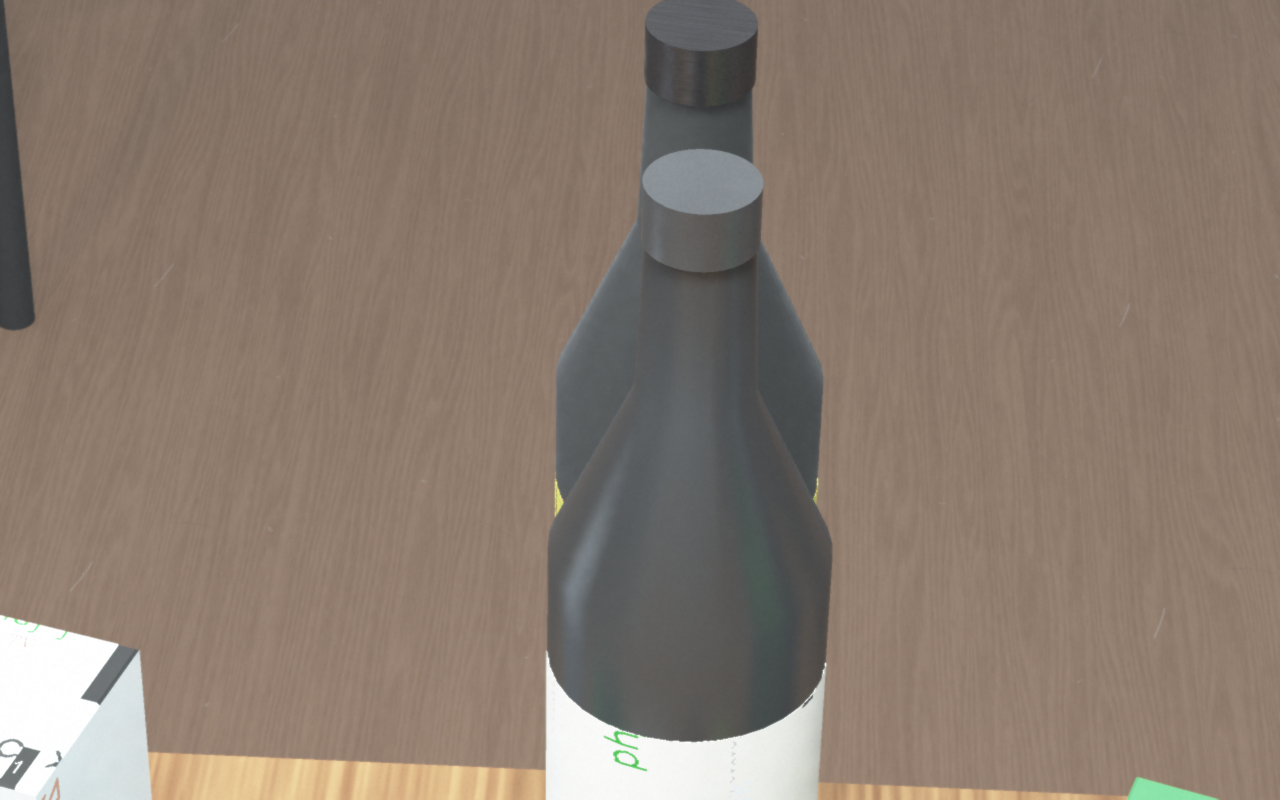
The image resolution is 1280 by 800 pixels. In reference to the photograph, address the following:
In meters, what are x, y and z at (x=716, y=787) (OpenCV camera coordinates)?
(0.020, 0.103, 0.952)

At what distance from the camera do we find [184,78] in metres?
2.867

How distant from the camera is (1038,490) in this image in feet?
8.035

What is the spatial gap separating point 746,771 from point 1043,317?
1694 millimetres

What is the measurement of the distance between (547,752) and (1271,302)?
1731mm

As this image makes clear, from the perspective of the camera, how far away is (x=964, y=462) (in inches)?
97.38

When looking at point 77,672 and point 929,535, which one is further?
point 929,535

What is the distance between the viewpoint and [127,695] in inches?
39.62

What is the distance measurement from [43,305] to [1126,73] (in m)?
0.903

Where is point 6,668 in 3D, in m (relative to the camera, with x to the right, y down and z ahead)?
(-0.177, 0.075, 0.999)

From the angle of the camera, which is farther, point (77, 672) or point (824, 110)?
point (824, 110)

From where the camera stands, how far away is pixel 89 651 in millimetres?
1006

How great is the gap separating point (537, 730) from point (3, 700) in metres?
1.262

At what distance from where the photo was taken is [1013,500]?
8.004 ft

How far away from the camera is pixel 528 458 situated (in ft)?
8.096

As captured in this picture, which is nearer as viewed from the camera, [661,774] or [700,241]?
[700,241]

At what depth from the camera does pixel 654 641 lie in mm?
923
